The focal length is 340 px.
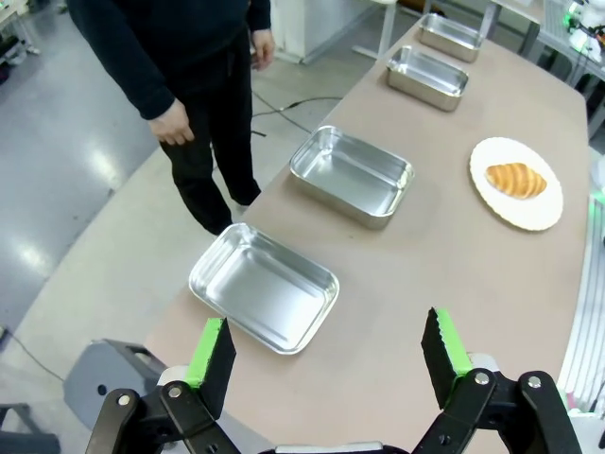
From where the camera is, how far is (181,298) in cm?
49.2

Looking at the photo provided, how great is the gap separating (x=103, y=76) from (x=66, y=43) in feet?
3.95

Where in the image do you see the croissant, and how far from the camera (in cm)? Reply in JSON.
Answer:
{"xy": [515, 179], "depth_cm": 55.9}

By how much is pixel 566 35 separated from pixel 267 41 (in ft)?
5.59

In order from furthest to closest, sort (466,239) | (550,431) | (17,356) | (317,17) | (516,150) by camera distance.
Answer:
(317,17) > (17,356) > (516,150) > (466,239) > (550,431)

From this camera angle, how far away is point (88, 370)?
2.755 feet

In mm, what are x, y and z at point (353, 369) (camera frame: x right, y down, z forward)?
(69, 189, 444)

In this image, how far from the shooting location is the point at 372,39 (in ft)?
7.53

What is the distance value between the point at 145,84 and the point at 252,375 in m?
0.59

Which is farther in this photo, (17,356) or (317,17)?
(317,17)

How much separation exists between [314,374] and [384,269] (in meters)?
0.19

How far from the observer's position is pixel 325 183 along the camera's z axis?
0.59 metres

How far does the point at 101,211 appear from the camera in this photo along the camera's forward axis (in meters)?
1.64

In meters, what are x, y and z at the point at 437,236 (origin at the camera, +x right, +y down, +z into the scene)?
(0.223, 0.008, 0.539)

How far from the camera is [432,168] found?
0.61 metres

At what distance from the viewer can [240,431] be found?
1.14 meters

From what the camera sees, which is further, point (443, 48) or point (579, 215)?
point (443, 48)

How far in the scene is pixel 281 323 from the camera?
47.6 cm
